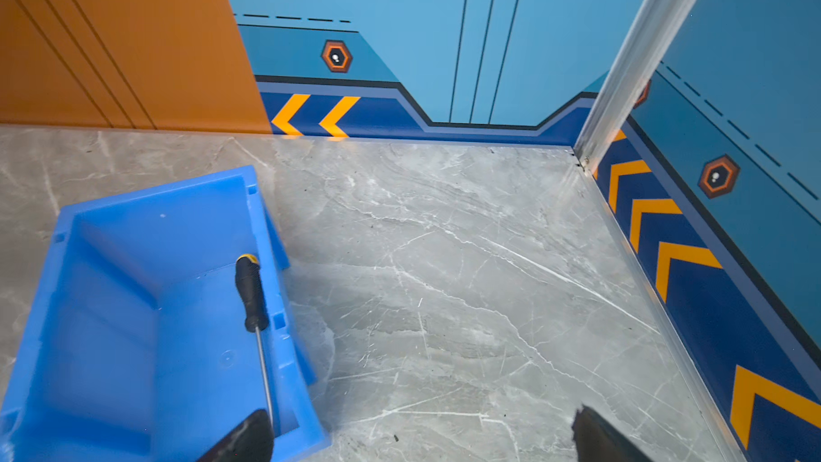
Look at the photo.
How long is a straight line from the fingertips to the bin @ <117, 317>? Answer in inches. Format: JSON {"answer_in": 11.9}
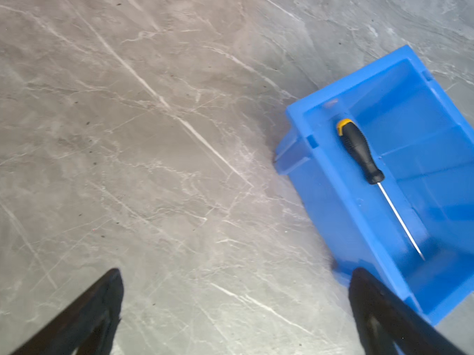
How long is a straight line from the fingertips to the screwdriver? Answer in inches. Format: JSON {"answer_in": 10.4}
